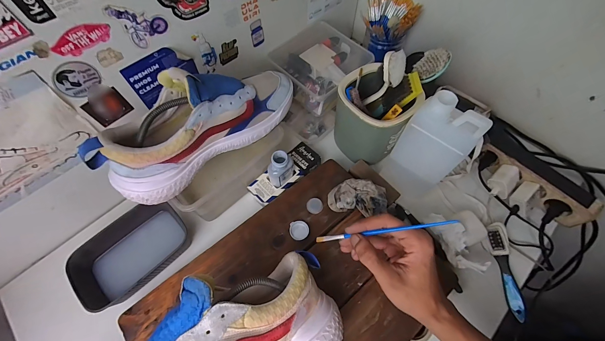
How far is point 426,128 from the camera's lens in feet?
1.176

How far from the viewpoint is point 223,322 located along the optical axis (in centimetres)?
24.8

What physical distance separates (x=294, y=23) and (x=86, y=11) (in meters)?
0.346

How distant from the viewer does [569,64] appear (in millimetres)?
442

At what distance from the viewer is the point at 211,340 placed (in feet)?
0.791

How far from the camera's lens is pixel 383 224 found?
0.303m

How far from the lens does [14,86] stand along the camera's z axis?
0.947ft

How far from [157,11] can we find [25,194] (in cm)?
31.3

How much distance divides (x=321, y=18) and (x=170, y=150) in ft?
1.456

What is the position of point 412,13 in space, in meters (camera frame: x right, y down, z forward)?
(0.218, -0.310, 0.523)

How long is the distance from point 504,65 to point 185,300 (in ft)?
2.158

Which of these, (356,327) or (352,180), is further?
(352,180)

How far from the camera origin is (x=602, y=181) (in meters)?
0.511

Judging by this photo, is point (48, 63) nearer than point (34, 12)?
No

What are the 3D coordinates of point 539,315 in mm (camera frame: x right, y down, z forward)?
(774, 473, 862)

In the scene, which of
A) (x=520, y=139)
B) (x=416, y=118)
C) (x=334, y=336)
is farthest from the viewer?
(x=520, y=139)

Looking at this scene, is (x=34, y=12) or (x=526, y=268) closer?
(x=34, y=12)

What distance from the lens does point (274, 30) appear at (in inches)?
19.79

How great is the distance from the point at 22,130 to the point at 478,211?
0.693 meters

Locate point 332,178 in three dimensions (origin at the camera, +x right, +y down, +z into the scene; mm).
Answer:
(53, 14, 471)

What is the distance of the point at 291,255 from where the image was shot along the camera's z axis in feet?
1.094

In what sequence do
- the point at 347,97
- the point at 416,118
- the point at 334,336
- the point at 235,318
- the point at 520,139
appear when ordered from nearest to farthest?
1. the point at 235,318
2. the point at 334,336
3. the point at 416,118
4. the point at 347,97
5. the point at 520,139

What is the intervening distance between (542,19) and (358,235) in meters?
0.482
